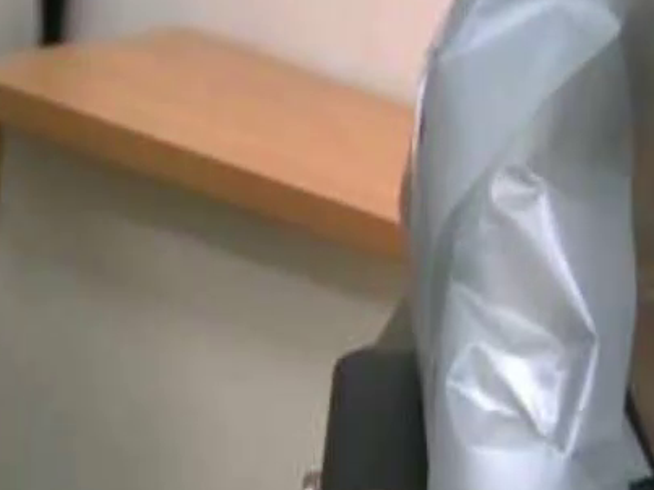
- foreground pick, pixel (210,359) vs pixel (396,80): pixel (210,359)
- farthest of pixel (378,305) and pixel (253,34): pixel (253,34)
- pixel (26,330) depth (from camera) (cm): 36.2
- depth to pixel (4,385) (cm): 36.8
- Distance (pixel (253,34), pixel (210,359)) (cm): 33.9
- Euclidean distance pixel (396,80) to pixel (124,323) (cm): 34.7
- distance from pixel (26,330) to pixel (4,385) (cm): 2.4
